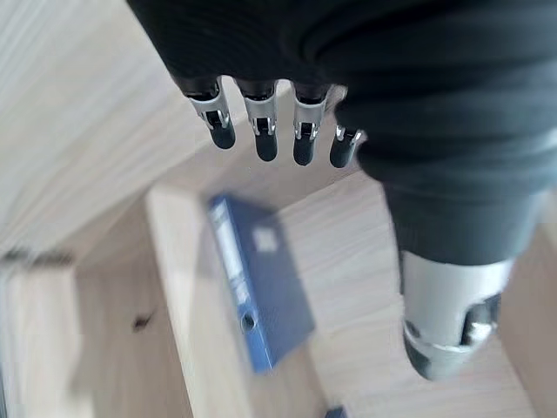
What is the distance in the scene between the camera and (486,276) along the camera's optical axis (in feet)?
0.194

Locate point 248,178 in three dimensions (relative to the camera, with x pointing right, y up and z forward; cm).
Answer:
(-5.1, 6.5, 38.9)

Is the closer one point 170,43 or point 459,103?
point 459,103

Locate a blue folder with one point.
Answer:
(257,297)

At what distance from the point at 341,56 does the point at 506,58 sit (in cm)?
2.6

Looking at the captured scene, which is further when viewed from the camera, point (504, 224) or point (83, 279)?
point (83, 279)

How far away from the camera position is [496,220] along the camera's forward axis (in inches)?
2.01

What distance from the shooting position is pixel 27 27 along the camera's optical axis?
178 mm

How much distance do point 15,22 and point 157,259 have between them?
0.741 feet

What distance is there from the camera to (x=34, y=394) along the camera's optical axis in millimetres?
399

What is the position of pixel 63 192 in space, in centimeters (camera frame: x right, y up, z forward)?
(-24.7, 3.5, 30.4)

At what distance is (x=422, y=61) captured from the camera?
43 mm

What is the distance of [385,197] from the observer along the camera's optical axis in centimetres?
6.4

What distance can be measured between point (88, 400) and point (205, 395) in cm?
32.3

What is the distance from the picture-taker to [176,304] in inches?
11.90

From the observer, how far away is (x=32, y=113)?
22.7 centimetres

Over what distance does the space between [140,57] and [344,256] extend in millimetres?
429

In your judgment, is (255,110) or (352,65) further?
(255,110)
